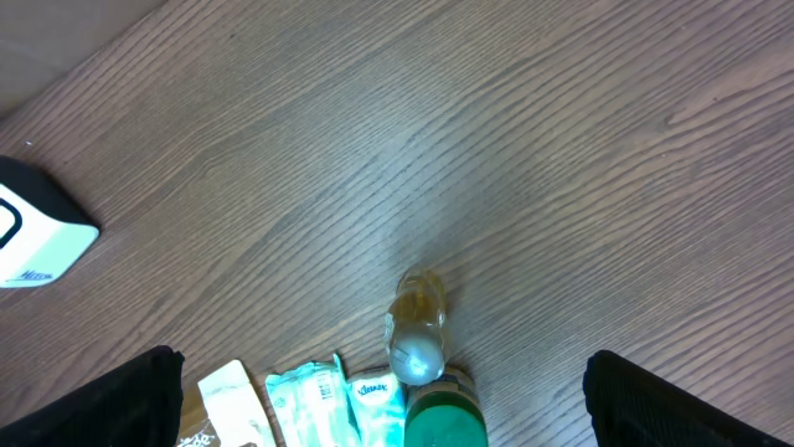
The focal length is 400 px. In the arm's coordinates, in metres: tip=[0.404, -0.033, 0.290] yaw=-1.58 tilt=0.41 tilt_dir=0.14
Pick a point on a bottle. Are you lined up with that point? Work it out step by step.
Bottle: pixel (417, 311)
Where the gripper would land: (414, 251)
Offset right in the picture ~ 0.004 m
Offset up in the picture ~ -0.025 m
Picture right, in the arm's axes = (cos(yaw), sin(yaw)) = (cos(-1.58), sin(-1.58)) = (-0.009, -1.000)
Picture up, in the arm's axes = (-sin(yaw), cos(yaw)) = (1.000, -0.009)
Move = offset right * picture right + offset up * picture up = 0.004 * (-0.009, -1.000) + (-0.025) * (1.000, -0.009) = (-0.025, -0.004) m
Goal = tip + move = (0.404, -0.033) + (-0.025, -0.004) = (0.379, -0.037) m
Distance to move = sqrt((-0.025)**2 + (-0.004)**2) = 0.025 m
Lined up (within 0.02 m)? 0.025 >= 0.02, so no
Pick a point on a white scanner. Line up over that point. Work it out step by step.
White scanner: pixel (47, 234)
Where the gripper would land: (414, 251)
Offset right in the picture ~ -0.340 m
Offset up in the picture ~ 0.016 m
Picture right, in the arm's axes = (cos(yaw), sin(yaw)) = (cos(-1.58), sin(-1.58)) = (-0.009, -1.000)
Picture up, in the arm's axes = (-sin(yaw), cos(yaw)) = (1.000, -0.009)
Move = offset right * picture right + offset up * picture up = -0.340 * (-0.009, -1.000) + 0.016 * (1.000, -0.009) = (0.019, 0.340) m
Goal = tip + move = (0.404, -0.033) + (0.019, 0.340) = (0.423, 0.307) m
Distance to move = sqrt(0.019**2 + 0.340**2) = 0.341 m
Lined up before the move (within 0.02 m)? 0.341 >= 0.02, so no
